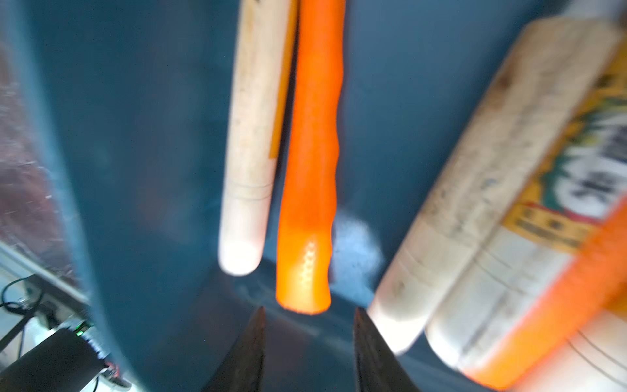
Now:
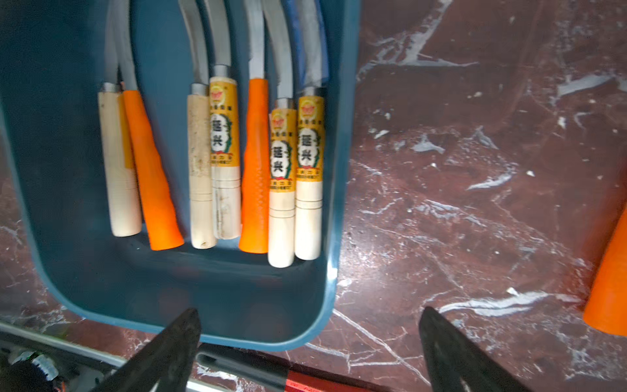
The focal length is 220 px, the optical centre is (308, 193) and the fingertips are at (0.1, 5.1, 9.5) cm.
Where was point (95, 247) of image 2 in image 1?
[180, 272]
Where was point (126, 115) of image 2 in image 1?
[294, 34]
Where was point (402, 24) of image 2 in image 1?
out of view
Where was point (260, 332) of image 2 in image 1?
out of view
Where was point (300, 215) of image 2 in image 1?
out of view
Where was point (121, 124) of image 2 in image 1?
[283, 57]
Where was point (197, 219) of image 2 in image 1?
[405, 308]
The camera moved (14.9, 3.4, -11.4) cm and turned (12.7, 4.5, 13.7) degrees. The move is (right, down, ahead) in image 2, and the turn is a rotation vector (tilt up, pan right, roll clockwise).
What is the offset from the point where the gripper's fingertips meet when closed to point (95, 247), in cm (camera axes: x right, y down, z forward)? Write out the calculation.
Match in image 1: (180, 272)
Lens distortion: small
Corrected for the turn = (180, 272) rotated by (-12.7, -4.5, -13.7) degrees = (170, 376)
Shift in y = 376 - 247 = 129 px
Pixels from centre = 376 - 193 = 183 px
Depth = (focal length · move down - pixels from centre · move ahead) / shift = (220 · 3.4 - 183 · (-11.4)) / 129 = (748 - (-2086.2)) / 129 = 2834.2 / 129 = 22.0 cm
Right of the camera ≈ -21.4 cm
Down from the camera ≈ 5.1 cm
Offset = (right, down, depth) - fingertips = (-21.4, 5.1, 22.0) - (0.1, 5.1, 9.5) = (-21.5, 0.0, 12.5) cm
Would closing now pinch that exact spot? no
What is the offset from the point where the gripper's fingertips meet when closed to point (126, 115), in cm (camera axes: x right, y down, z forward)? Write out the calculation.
Match in image 1: (294, 34)
Lens distortion: small
Corrected for the turn = (294, 34) rotated by (-12.7, -4.5, -13.7) degrees = (251, 106)
Shift in x = 251 - 126 = 125 px
Pixels from centre = 251 - 308 = -57 px
Depth = (focal length · move right - pixels from centre · move ahead) / shift = (220 · 14.9 - (-57) · (-11.4)) / 125 = (3278 - 649.8) / 125 = 2628.2 / 125 = 21.0 cm
Right of the camera ≈ -17.5 cm
Down from the camera ≈ -6.9 cm
Offset = (right, down, depth) - fingertips = (-17.5, -6.9, 21.0) - (0.1, 5.1, 9.5) = (-17.6, -12.0, 11.5) cm
Would closing now pinch that exact spot? no
